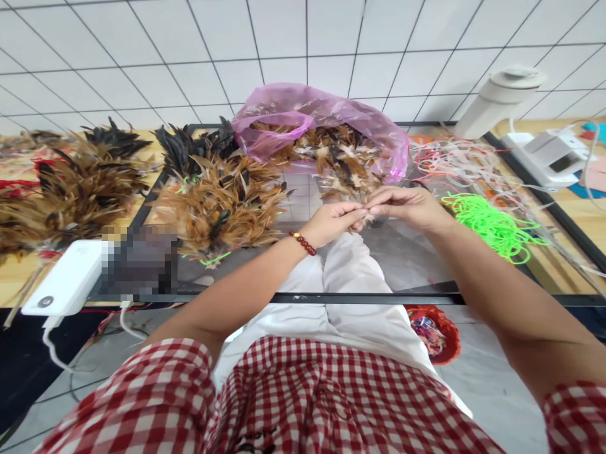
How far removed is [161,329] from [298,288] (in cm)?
32.8

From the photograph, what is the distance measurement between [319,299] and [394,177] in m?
0.342

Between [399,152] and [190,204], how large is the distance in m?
0.435

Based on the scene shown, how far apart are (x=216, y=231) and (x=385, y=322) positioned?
1.319ft

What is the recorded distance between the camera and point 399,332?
15.34 inches

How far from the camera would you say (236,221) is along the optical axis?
329 millimetres

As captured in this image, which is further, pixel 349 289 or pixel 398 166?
pixel 349 289

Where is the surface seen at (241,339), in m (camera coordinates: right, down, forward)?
(-0.126, 0.307, 0.403)

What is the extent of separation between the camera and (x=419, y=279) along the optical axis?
3.463ft

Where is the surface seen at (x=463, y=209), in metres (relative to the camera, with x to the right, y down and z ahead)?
(0.291, -0.041, 0.363)

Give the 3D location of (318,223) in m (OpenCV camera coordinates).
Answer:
(0.021, -0.007, 0.279)

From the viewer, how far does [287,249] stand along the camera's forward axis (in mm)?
271

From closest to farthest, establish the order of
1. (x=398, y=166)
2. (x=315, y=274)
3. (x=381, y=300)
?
(x=381, y=300) < (x=398, y=166) < (x=315, y=274)

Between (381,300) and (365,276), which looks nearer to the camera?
(381,300)

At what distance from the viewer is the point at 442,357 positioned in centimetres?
71.4

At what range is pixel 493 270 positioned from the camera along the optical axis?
246 millimetres

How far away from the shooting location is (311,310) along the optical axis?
461mm

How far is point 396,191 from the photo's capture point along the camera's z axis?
0.901 feet

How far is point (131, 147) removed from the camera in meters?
0.476

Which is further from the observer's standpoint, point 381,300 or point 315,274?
point 315,274

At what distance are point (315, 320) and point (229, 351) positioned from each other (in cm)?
19.0

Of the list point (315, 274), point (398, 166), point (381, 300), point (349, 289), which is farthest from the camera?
point (315, 274)

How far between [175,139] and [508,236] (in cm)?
65.3
